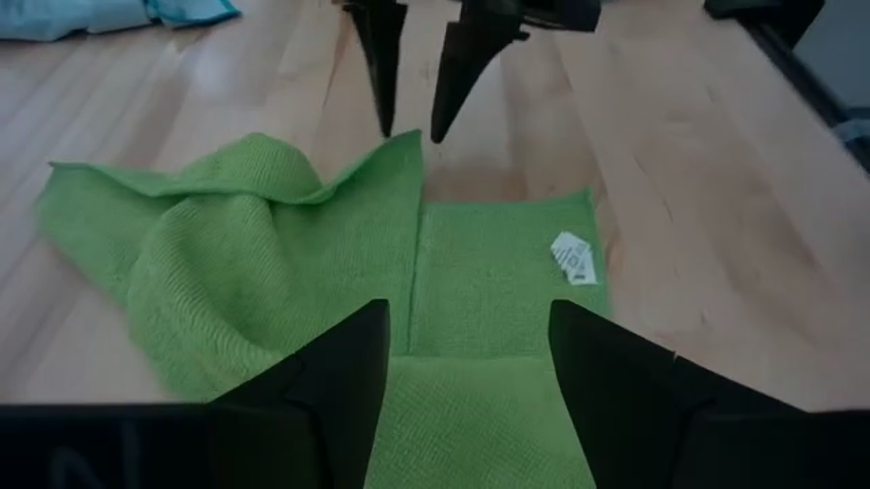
so is the green towel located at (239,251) left of the tool tip or what
Return a boolean.
true
So how far away from us is the white tag in this picture? Use a full sentence.
The white tag appears at a camera distance of 234 millimeters.
how far left or right do the fingers have to go to be in line with the white tag
Use a full sentence.
To be in line with the white tag, the fingertips should slide 61 millimeters to the right.
The green towel: how far in front of the fingers, along the direction the hand points? Use a full sentence.
The fingertips would draw level with the green towel after a forward move of 119 millimeters.
